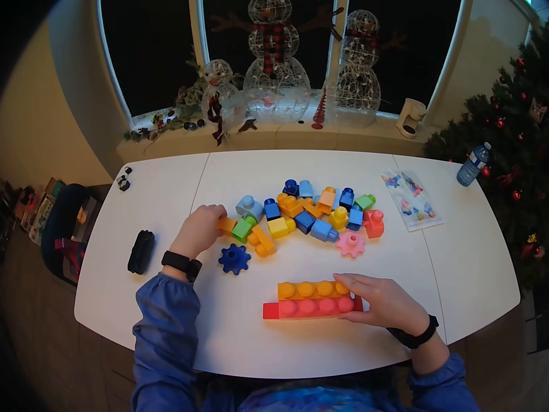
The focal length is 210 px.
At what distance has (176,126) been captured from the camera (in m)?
1.347

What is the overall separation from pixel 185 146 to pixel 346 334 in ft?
4.543

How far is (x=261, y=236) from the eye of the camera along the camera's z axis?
435 mm

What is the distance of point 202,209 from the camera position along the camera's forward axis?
0.401 m

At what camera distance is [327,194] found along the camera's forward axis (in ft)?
1.455

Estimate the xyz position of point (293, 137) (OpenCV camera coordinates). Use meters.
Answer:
(0.111, -0.433, 1.289)

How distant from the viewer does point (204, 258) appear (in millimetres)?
440

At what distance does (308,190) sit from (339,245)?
0.501 ft

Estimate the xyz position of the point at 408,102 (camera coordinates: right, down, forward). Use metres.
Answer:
(0.879, -0.715, 1.090)

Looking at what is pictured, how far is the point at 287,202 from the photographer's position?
1.470ft

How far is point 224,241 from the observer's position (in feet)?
1.497

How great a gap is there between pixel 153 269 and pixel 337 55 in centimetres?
138.1

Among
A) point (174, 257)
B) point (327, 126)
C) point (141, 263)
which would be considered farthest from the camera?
point (327, 126)

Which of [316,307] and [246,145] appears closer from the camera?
[316,307]

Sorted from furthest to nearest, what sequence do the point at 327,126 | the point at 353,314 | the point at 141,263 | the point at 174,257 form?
the point at 327,126, the point at 141,263, the point at 174,257, the point at 353,314

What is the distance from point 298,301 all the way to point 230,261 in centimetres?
16.5

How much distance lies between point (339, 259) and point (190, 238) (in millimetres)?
297

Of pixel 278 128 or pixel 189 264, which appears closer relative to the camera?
pixel 189 264

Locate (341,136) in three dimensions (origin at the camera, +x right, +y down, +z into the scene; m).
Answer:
(0.419, -0.452, 1.257)

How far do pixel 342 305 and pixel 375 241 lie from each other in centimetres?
19.7

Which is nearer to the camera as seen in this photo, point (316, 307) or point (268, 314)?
point (316, 307)

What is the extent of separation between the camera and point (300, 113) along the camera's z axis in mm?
1271

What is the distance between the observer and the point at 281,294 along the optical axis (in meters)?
0.331
